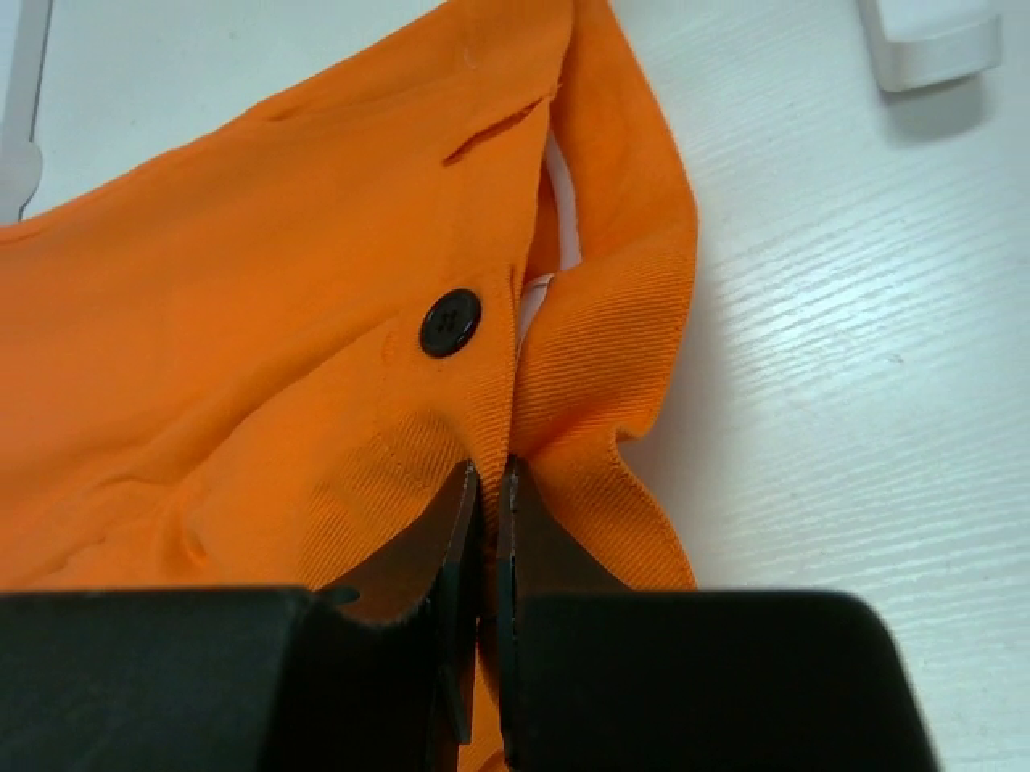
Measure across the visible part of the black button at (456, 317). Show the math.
True size: about 2.2 cm
Edge pixels: (423, 351), (477, 297)
Apparent size = sqrt((477 - 423)^2 + (351 - 297)^2) = 76 px
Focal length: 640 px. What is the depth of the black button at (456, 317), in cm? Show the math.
Depth = focal length * true size / apparent size = 640 * 2.2 / 76 = 18.5 cm
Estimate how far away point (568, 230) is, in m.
0.22
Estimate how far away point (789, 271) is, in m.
0.22
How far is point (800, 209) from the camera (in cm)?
22.5
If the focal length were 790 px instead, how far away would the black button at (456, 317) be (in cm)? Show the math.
Depth = focal length * true size / apparent size = 790 * 2.2 / 76 = 22.9 cm
